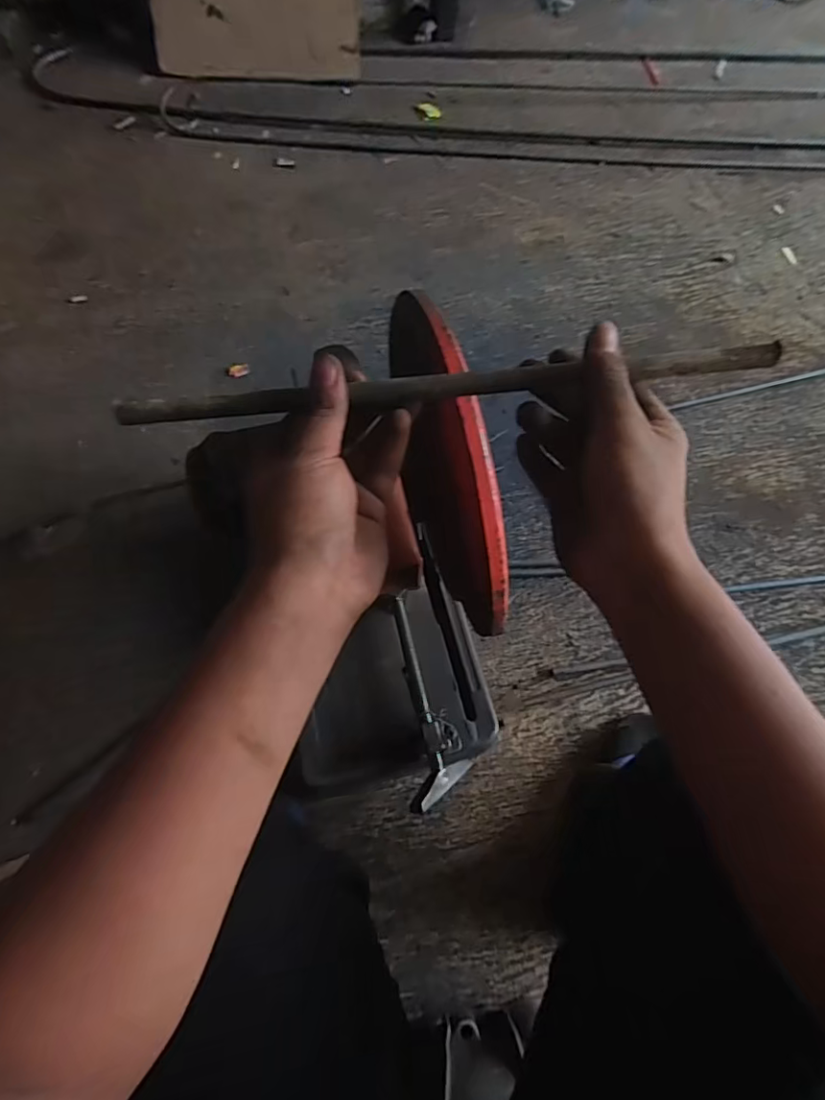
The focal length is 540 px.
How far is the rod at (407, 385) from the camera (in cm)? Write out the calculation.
Edge pixels: (117, 418), (781, 355)
Physical span ≈ 34.7 cm
Span in pixels = sqrt((781 - 117)^2 + (418 - 355)^2) = 667 px
Distance from the camera = focal length * physical span / span in pixels = 540 * 34.7 / 667 = 28.1 cm
